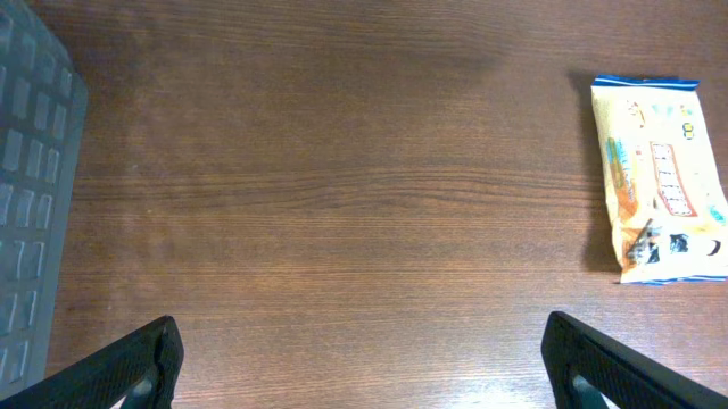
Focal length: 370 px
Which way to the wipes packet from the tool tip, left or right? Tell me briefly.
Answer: Looks like right.
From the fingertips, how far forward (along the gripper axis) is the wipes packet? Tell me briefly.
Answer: The wipes packet is 271 millimetres ahead.
